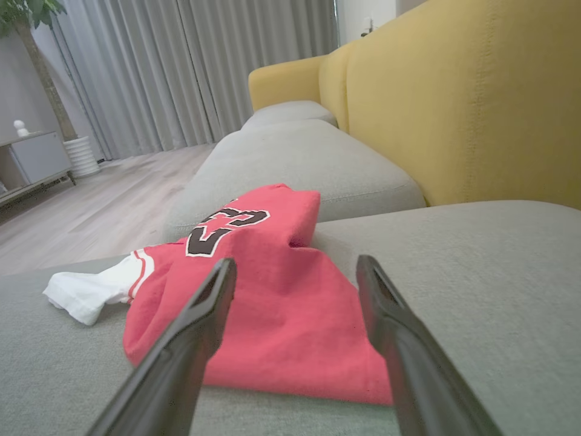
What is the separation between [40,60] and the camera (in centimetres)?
266.3

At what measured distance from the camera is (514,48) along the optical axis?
436mm

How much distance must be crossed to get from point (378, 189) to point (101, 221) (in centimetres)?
167.1

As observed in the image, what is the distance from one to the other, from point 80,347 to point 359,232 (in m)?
0.304

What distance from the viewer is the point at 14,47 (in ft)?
8.633

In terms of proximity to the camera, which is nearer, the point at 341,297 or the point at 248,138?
the point at 341,297

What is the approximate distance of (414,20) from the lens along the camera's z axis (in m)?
0.696

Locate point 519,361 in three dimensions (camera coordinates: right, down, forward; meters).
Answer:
(0.144, 0.090, 0.176)

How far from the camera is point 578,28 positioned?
0.417 metres

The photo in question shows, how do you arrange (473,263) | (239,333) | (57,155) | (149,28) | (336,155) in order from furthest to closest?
(149,28)
(57,155)
(336,155)
(473,263)
(239,333)

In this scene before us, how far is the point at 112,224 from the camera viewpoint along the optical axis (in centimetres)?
162.1

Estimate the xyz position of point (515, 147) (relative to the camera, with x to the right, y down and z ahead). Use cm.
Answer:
(36.8, -11.5, 48.7)

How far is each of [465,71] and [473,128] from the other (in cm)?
9.0

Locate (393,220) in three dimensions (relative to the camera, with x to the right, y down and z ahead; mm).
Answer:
(135, 3, 393)

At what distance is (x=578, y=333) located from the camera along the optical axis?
0.187m

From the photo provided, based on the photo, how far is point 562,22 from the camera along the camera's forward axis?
41.6 centimetres

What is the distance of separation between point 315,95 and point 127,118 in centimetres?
225.7

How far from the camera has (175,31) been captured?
3169mm

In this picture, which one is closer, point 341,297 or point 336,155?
point 341,297

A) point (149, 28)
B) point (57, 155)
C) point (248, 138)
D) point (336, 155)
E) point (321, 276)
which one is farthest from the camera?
point (149, 28)

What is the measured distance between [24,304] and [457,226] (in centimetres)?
50.6

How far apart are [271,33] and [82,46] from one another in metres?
1.982

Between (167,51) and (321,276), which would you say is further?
(167,51)
